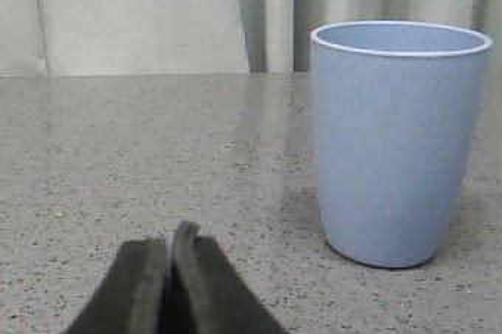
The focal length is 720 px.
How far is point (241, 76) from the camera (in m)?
0.68
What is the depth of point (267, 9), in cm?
68.8
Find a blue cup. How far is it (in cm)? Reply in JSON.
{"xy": [396, 141], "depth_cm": 31.0}
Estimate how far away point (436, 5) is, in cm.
69.4
